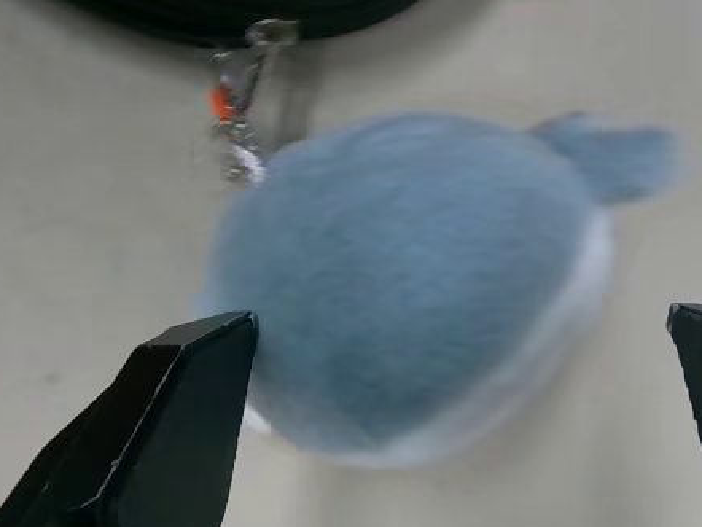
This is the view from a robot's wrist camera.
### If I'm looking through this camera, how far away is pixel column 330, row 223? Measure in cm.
10.4 centimeters

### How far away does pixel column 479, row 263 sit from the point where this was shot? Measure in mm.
104 millimeters

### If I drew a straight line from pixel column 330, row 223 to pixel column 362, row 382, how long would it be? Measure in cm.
2.6 centimeters

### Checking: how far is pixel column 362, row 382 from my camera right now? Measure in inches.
3.9 inches

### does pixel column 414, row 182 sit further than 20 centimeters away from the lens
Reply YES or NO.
NO

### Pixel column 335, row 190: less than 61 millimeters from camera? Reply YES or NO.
NO

